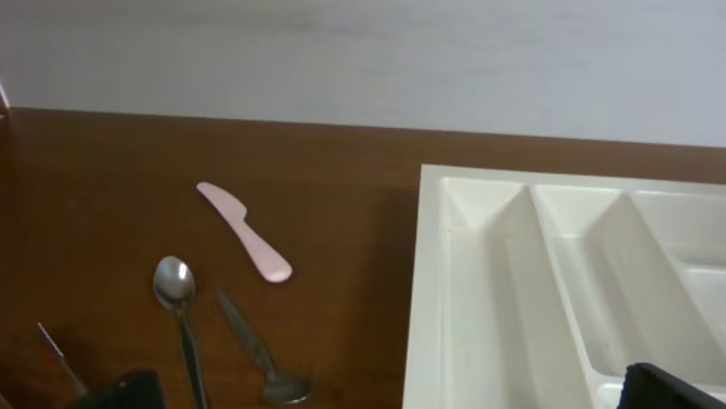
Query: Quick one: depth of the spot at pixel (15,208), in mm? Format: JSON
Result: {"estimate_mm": 468}
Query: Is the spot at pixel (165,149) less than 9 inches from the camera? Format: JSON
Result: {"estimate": false}
